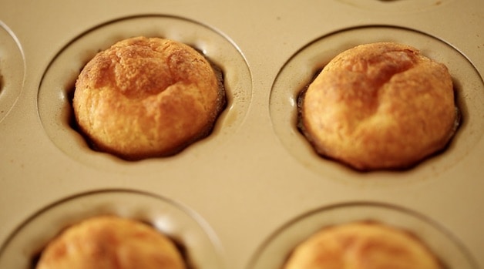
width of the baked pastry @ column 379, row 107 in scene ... 50 millimeters
